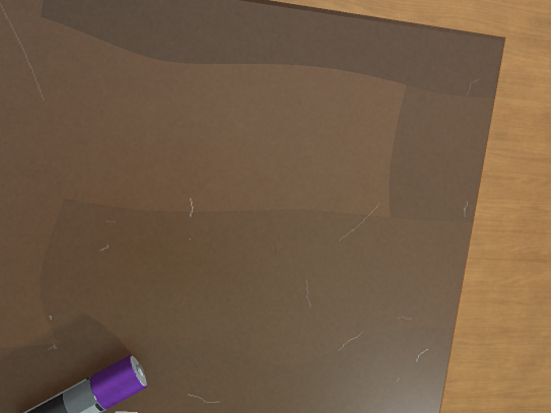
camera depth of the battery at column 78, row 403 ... 21.3 centimetres
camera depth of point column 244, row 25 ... 21.0 centimetres
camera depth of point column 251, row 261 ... 23.2 centimetres
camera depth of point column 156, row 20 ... 20.3 centimetres
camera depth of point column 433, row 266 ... 25.3 centimetres
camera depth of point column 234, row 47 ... 21.1 centimetres
